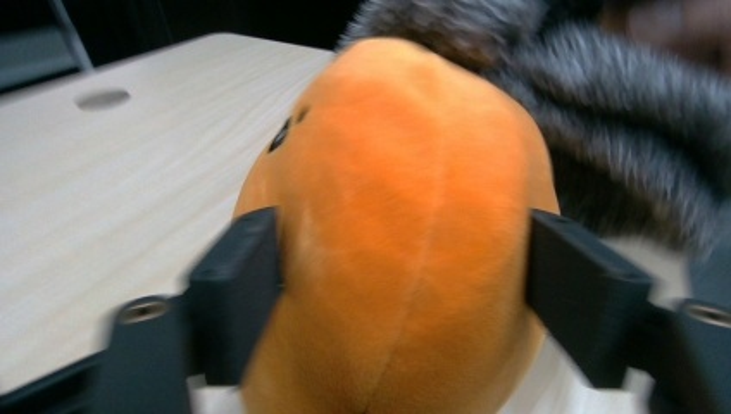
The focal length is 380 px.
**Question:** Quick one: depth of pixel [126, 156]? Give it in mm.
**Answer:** 305 mm from the camera.

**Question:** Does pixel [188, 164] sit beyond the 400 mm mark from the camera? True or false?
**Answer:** false

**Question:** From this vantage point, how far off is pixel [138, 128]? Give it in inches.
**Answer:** Depth: 13.4 in.

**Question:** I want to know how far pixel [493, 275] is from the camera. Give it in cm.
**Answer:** It's roughly 8.0 cm from the lens.

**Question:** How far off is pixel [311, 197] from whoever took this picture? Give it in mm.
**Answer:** It's about 84 mm away.

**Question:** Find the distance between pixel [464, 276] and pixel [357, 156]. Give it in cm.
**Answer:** I'd say 3.5 cm.

